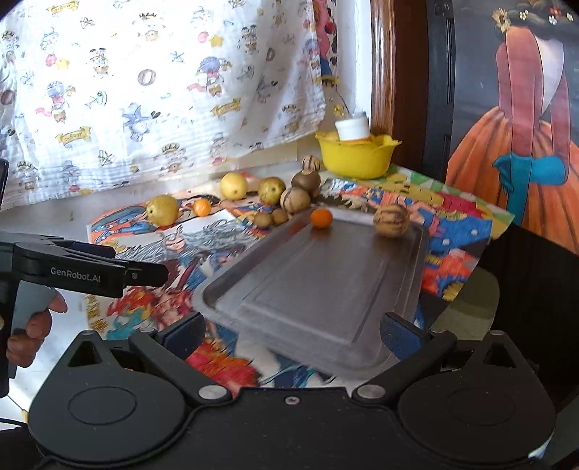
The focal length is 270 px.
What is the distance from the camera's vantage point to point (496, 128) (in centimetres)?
58.2

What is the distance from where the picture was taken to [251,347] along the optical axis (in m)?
0.22

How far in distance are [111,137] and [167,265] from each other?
28.3 centimetres

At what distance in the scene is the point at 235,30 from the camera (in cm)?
39.8

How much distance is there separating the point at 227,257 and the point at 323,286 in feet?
0.42

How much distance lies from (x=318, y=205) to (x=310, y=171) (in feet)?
0.26

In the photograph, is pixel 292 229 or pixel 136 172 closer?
pixel 292 229

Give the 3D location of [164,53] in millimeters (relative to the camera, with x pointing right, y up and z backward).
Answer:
(-232, 358, -354)

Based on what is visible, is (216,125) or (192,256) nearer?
(192,256)

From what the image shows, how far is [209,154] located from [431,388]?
0.55 m

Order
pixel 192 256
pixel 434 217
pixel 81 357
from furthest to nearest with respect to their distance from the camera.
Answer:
pixel 434 217, pixel 192 256, pixel 81 357

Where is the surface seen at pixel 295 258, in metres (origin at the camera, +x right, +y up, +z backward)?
(0.004, -0.011, -0.339)

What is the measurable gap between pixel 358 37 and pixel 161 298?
2.779 ft

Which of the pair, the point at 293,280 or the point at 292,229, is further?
the point at 292,229

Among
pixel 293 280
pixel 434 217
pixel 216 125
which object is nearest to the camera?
pixel 293 280

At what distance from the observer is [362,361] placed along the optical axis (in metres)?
0.20

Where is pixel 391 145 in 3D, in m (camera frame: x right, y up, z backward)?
(0.227, 0.239, -0.557)

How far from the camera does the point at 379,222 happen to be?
14.46 inches

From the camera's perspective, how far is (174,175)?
1.627 ft

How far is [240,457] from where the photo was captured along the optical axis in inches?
1.47

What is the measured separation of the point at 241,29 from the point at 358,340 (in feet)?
1.88

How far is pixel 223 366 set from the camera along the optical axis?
0.20 metres

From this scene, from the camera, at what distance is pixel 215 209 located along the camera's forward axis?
1.578ft
